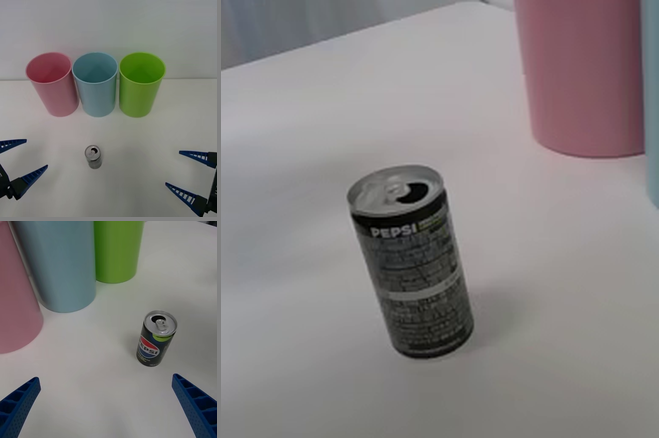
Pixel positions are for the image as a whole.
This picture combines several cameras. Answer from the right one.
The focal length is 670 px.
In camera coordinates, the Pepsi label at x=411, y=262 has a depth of 0.352 m.
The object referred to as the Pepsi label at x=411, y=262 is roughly 0.111 m long.
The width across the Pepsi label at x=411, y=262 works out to 0.049 m.
